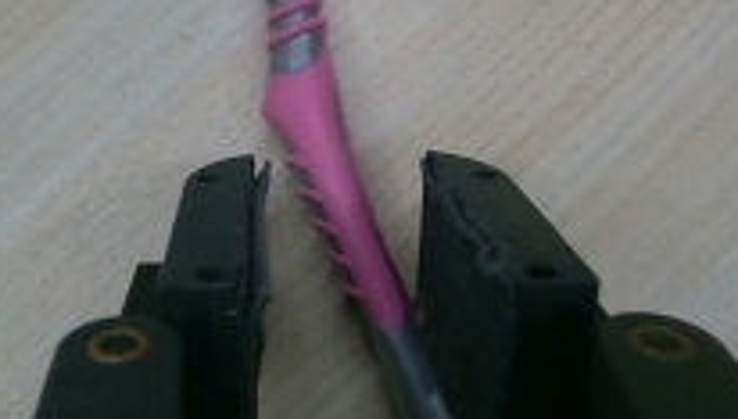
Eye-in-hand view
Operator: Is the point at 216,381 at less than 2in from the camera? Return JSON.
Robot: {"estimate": false}
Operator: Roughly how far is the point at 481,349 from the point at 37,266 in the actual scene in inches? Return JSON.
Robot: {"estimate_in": 2.7}
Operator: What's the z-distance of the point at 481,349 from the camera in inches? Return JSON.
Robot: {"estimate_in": 3.0}
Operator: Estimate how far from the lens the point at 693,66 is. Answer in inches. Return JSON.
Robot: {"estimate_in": 4.8}
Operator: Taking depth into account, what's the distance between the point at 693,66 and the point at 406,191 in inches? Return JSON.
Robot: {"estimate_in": 1.9}
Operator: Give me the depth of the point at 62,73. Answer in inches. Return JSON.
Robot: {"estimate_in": 4.5}
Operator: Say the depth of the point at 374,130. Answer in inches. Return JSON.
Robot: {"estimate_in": 4.6}
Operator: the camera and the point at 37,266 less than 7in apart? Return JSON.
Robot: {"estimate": true}
